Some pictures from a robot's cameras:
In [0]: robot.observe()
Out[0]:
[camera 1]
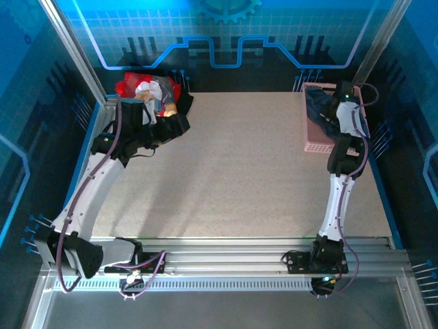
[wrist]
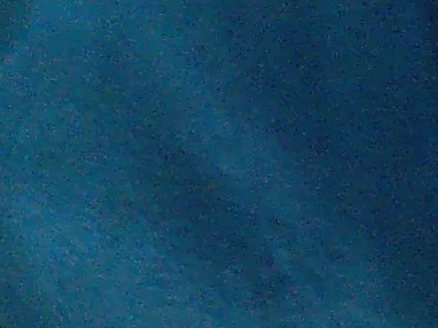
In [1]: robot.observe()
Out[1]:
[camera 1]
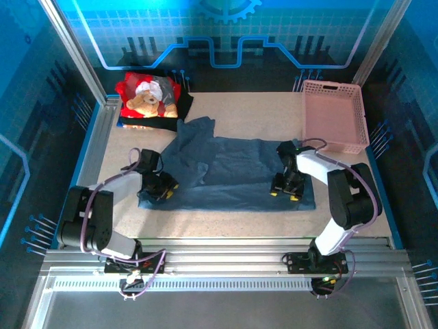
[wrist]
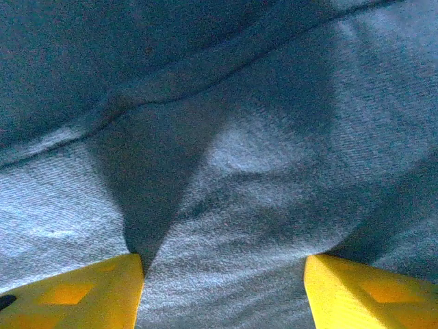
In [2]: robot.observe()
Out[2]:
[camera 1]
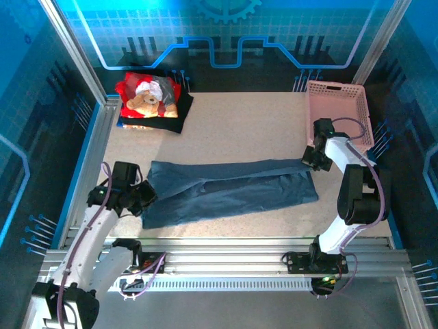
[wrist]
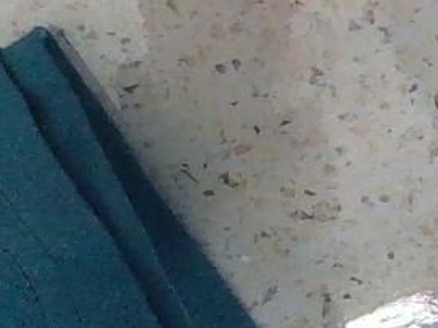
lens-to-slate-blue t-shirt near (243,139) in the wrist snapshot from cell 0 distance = 0.059 m
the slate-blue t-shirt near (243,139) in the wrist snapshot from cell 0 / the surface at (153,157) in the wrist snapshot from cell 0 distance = 0.012 m
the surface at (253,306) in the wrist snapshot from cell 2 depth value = 0.139 m
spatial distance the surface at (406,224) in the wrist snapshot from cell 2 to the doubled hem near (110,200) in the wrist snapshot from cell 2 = 0.063 m
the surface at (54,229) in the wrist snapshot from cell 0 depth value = 0.066 m
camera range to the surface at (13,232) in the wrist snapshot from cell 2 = 0.129 m
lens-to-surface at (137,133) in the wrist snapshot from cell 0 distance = 0.064 m
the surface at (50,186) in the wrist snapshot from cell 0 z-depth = 0.066 m
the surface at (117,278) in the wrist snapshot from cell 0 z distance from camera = 0.063 m
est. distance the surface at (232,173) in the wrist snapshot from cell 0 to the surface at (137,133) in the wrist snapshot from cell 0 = 0.013 m
